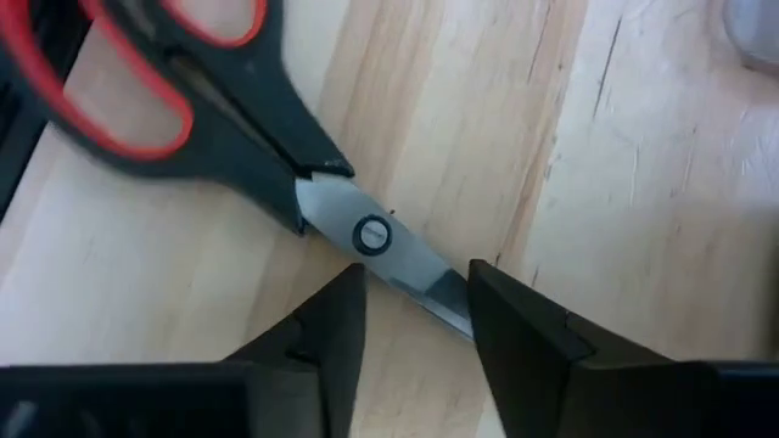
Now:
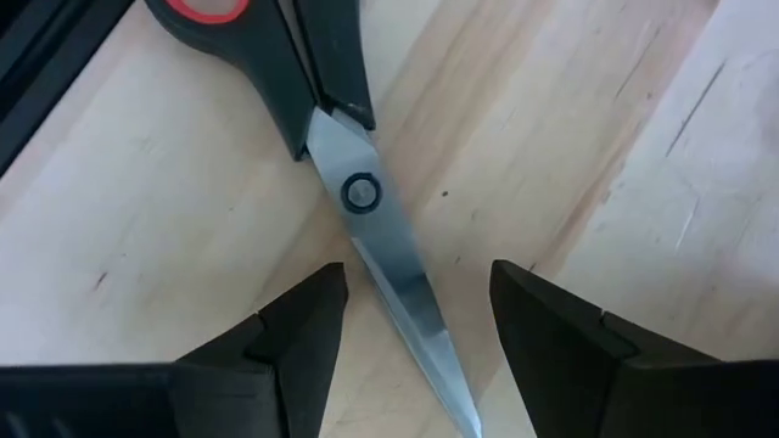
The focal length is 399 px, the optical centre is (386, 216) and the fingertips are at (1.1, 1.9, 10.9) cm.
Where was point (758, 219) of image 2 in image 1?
[700, 150]
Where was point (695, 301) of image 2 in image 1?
[664, 245]
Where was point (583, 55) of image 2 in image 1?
[486, 47]
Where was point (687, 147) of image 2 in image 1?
[610, 103]
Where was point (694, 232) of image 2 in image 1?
[643, 181]
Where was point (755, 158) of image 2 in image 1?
[677, 95]
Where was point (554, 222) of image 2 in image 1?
[506, 209]
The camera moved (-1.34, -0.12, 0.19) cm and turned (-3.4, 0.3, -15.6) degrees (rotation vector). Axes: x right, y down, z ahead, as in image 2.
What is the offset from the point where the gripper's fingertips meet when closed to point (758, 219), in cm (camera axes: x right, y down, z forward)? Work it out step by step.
Same point in image 1: (700, 150)
Lens distortion: small
With the camera's turn undone = (700, 150) rotated by (3.4, -0.3, 15.6) degrees = (708, 213)
Shift in x = 708 − 758 = -50 px
Pixels from centre = 708 − 386 = 322 px
Depth = (focal length × move right − pixels from centre × move ahead) ÷ shift = (399 × (-1.34) − 322 × 0.19) ÷ (-50) = (-534.66 − 61.18) ÷ (-50) = -595.84 ÷ (-50) = 11.9 cm
Right of the camera ≈ 11.3 cm
Down from the camera ≈ 0.1 cm
From the fingertips = (right, down, depth) − fingertips = (11.3, 0.1, 11.9) − (1.1, 1.9, 10.9) = (10.2, -1.8, 1.0) cm
Between the fingers? no
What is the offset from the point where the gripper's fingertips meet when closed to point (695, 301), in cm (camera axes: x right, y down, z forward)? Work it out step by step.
Same point in image 1: (664, 245)
Lens distortion: small
With the camera's turn undone = (664, 245) rotated by (3.4, -0.3, 15.6) degrees = (644, 294)
Shift in x = 644 − 695 = -51 px
Pixels from centre = 644 − 386 = 258 px
Depth = (focal length × move right − pixels from centre × move ahead) ÷ shift = (399 × (-1.34) − 258 × 0.19) ÷ (-51) = (-534.66 − 49.02) ÷ (-51) = -583.68 ÷ (-51) = 11.4 cm
Right of the camera = (x − centre x) × depth ÷ focal length = (695 − 386) × 11.4 ÷ 399 = 8.8 cm
Down from the camera = (y − centre y) × depth ÷ focal length = (301 − 216) × 11.4 ÷ 399 = 2.4 cm
From the fingertips = (right, down, depth) − fingertips = (8.8, 2.4, 11.4) − (1.1, 1.9, 10.9) = (7.7, 0.5, 0.5) cm
Between the fingers? no
